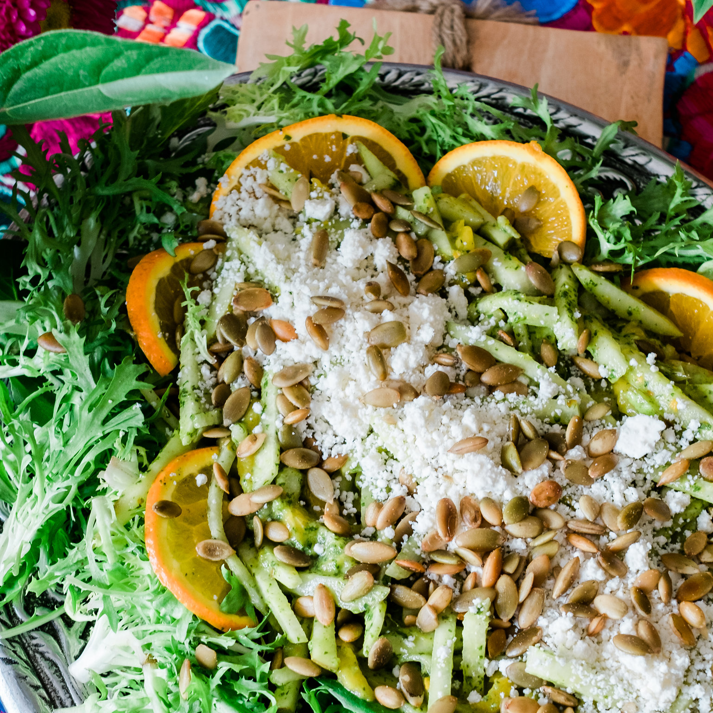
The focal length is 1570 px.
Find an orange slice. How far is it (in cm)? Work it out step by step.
Position in the image: (322, 151)
Edges: (230, 161), (404, 146)
Apparent size = √((404 - 230)² + (161 - 146)²) = 175 px
Actual size ≈ 6.8 cm
Distance = focal length · actual size / apparent size = 1570 · 6.8 / 175 = 61.0 cm
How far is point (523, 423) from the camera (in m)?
0.579
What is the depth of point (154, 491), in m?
0.570
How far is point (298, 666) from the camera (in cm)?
56.4
